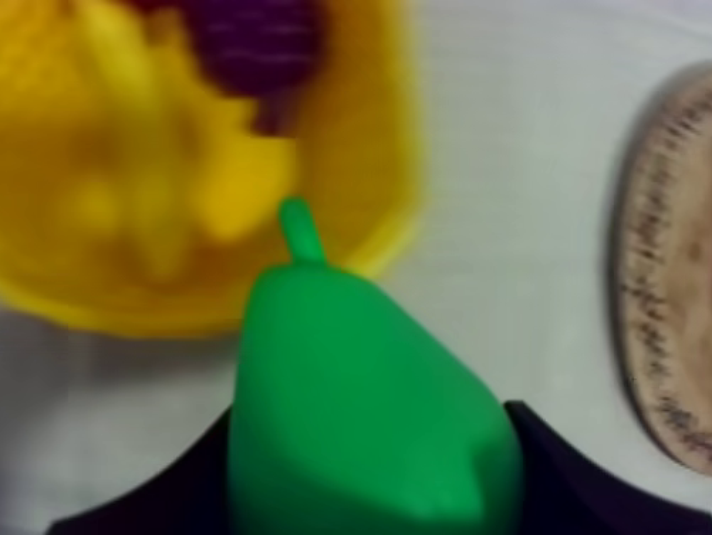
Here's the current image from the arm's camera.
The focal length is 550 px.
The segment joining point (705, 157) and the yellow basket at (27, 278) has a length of 39.5 centimetres.
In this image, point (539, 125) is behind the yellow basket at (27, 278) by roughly 12.2 centimetres.
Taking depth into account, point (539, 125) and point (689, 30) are 15.9 centimetres apart.
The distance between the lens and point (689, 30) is 31.9 centimetres.
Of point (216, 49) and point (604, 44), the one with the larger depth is point (604, 44).
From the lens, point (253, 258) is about 25.1 centimetres away.
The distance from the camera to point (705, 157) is 31.4 centimetres.
